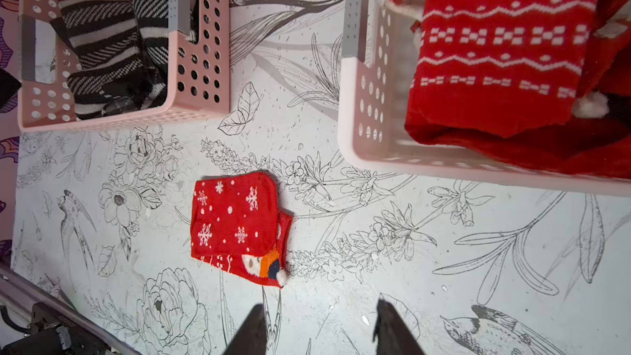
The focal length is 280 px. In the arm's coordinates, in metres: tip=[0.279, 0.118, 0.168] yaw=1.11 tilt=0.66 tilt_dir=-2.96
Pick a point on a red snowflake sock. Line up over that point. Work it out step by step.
Red snowflake sock: pixel (239, 223)
Where the gripper would land: (399, 235)
Error right in the image: about -0.165 m
Error up in the image: about 0.000 m
Image right, in the arm's axes = (cos(yaw), sin(yaw)) = (cos(1.11), sin(1.11)) = (0.445, 0.896)
Image up, in the arm's axes = (-sin(yaw), cos(yaw)) = (-0.896, 0.445)
Move = error right * image right + error up * image up = -0.165 * (0.445, 0.896) + 0.000 * (-0.896, 0.445) = (-0.073, -0.148) m
Target = tip + move = (0.279, 0.118) + (-0.073, -0.148) = (0.206, -0.030) m
Distance to move = sqrt((-0.073)^2 + (-0.148)^2) = 0.165 m
Lined up before the move (within 0.02 m)? 0.165 >= 0.02, so no
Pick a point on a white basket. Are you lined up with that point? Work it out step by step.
White basket: pixel (378, 48)
Where the gripper would land: (399, 235)
Error right in the image: about -0.007 m
Error up in the image: about 0.136 m
Image right, in the arm's axes = (cos(yaw), sin(yaw)) = (cos(1.11), sin(1.11)) = (0.445, 0.896)
Image up, in the arm's axes = (-sin(yaw), cos(yaw)) = (-0.896, 0.445)
Move = error right * image right + error up * image up = -0.007 * (0.445, 0.896) + 0.136 * (-0.896, 0.445) = (-0.125, 0.054) m
Target = tip + move = (0.279, 0.118) + (-0.125, 0.054) = (0.154, 0.172) m
Distance to move = sqrt((-0.125)^2 + 0.054^2) = 0.136 m
Lined up (within 0.02 m)? 0.136 >= 0.02, so no
